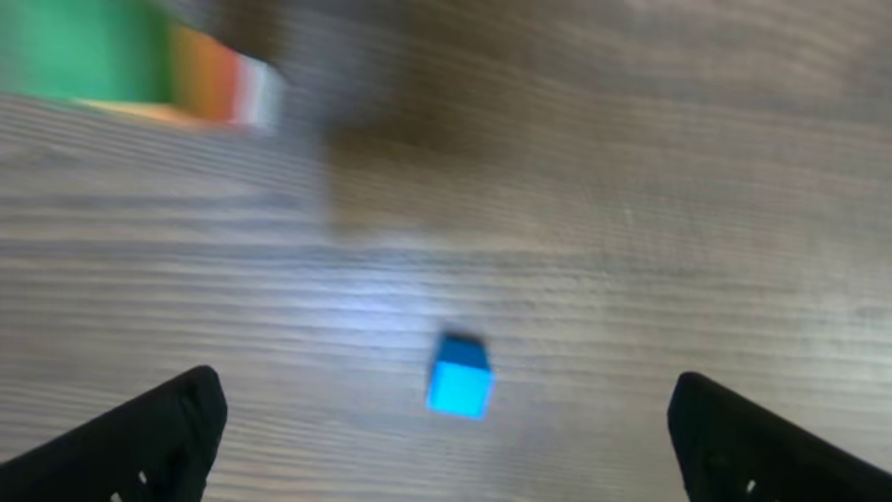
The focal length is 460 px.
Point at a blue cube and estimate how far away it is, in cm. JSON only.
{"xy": [460, 391], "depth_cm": 21.6}
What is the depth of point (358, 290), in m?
0.227
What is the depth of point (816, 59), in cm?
20.9
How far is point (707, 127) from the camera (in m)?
0.213
